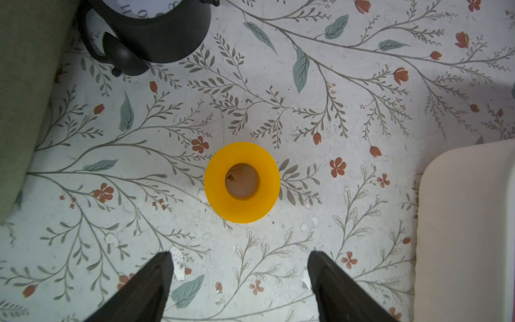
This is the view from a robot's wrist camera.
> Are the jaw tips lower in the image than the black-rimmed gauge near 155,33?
Yes
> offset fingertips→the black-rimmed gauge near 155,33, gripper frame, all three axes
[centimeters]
Left by 6.4 centimetres, then up by 10.5 centimetres, then forward by 9.1 centimetres
